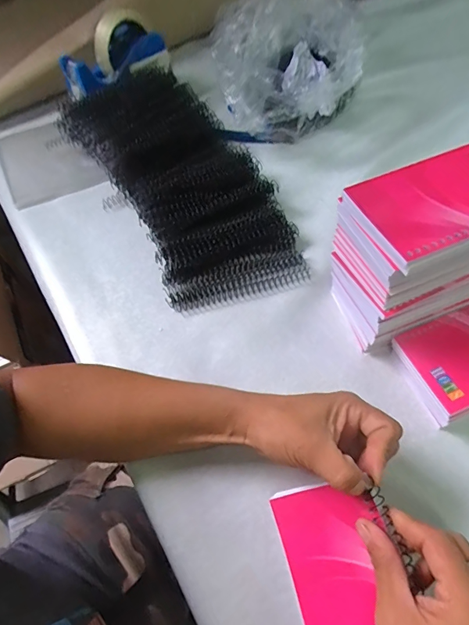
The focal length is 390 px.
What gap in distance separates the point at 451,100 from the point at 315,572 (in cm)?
66.7

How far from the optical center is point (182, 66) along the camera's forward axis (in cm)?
67.2

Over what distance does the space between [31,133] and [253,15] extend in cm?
37.0

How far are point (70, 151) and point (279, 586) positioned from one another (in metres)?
0.585

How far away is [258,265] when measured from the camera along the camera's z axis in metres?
0.440

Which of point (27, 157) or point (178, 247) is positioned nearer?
point (178, 247)

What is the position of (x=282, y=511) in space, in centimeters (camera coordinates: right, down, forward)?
(3.6, 15.0, 28.5)

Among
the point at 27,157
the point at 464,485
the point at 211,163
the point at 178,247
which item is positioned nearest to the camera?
the point at 464,485

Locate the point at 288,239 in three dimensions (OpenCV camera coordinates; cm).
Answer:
(6.3, -8.3, 45.0)

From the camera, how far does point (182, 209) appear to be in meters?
0.447

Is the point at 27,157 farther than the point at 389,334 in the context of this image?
Yes

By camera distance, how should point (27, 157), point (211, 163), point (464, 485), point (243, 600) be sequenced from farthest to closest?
point (27, 157) → point (211, 163) → point (464, 485) → point (243, 600)

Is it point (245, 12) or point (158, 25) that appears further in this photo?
point (158, 25)

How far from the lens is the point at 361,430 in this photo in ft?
0.894

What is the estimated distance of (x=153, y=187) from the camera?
0.457m

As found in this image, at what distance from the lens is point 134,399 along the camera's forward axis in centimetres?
30.0

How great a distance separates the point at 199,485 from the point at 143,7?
2.173 feet

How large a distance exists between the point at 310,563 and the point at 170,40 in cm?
72.9

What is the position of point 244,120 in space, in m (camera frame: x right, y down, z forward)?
(0.013, -0.245, 0.508)

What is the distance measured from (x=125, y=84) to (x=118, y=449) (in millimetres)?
494

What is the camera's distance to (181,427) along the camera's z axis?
0.984ft

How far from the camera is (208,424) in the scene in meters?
0.300

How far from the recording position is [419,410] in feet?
1.126
